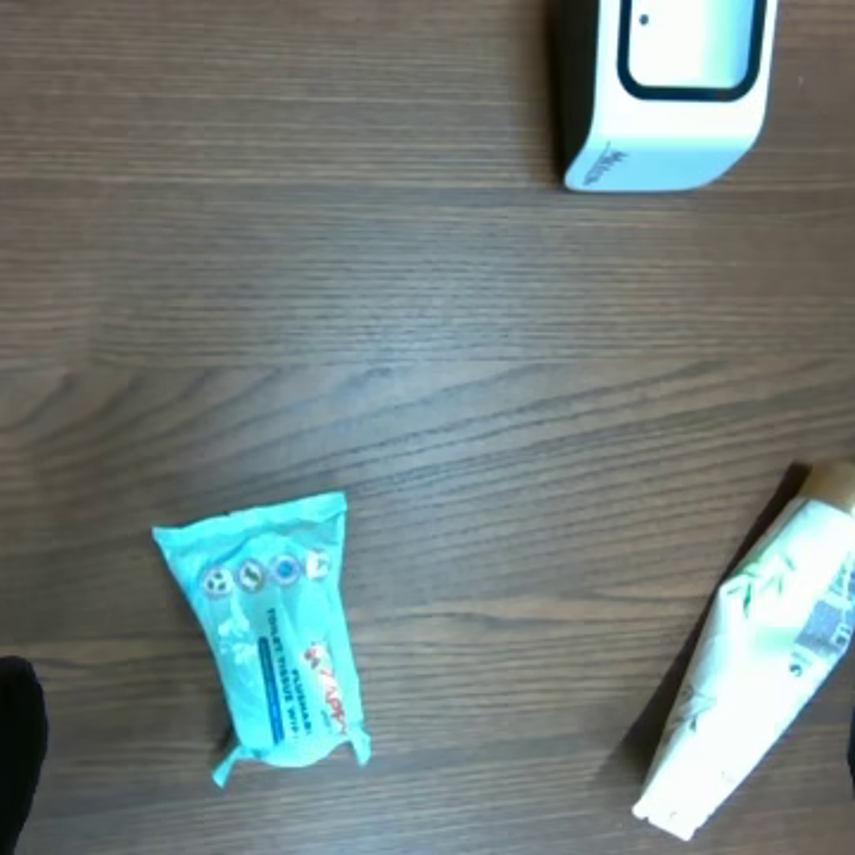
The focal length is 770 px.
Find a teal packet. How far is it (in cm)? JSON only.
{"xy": [255, 559], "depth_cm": 35.0}
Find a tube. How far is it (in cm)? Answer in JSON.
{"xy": [789, 604], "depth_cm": 38.9}
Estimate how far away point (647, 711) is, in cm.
40.9
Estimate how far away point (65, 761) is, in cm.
34.9
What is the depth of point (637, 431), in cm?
41.4
